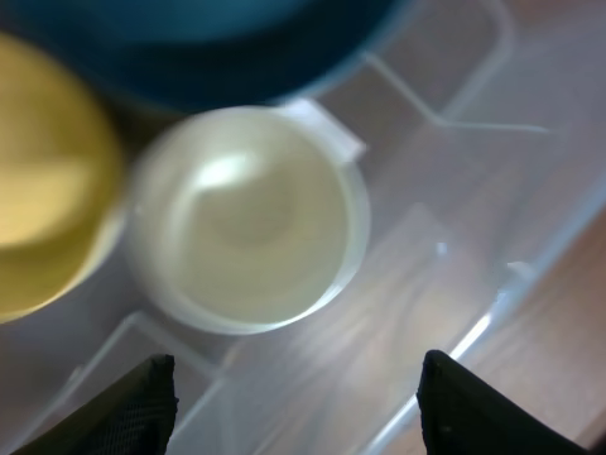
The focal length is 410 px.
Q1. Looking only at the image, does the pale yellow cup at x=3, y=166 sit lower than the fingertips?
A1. No.

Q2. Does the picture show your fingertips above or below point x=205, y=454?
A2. The fingertips appear above point x=205, y=454 in the picture.

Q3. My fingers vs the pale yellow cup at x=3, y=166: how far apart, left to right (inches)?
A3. It comes to 5.7 in left.

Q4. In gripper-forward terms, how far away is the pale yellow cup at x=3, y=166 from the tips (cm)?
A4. Approx. 12.7 cm.

